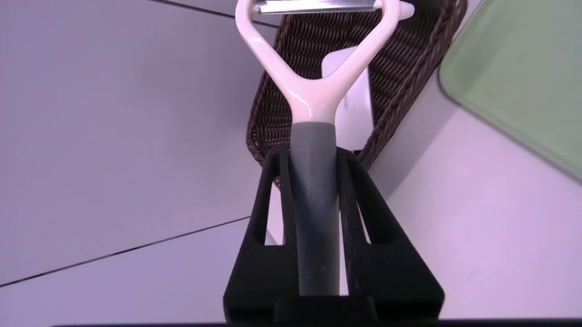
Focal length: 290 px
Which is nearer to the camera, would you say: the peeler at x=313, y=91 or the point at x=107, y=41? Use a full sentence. Of the peeler at x=313, y=91 and the point at x=107, y=41, the camera is closer to the peeler at x=313, y=91.
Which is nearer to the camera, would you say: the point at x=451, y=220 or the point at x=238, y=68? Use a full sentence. Of the point at x=451, y=220 and the point at x=238, y=68, the camera is closer to the point at x=451, y=220.
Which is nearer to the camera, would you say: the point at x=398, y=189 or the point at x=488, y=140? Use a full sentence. Of the point at x=398, y=189 and the point at x=488, y=140, the camera is closer to the point at x=488, y=140.
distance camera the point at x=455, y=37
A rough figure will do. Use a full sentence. The distance from the camera to the point at x=455, y=37 comes out to 12 inches.
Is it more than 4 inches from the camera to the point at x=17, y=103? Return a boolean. True
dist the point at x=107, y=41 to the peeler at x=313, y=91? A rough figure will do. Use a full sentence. The segment joining the point at x=107, y=41 and the peeler at x=313, y=91 has a length of 11 inches.
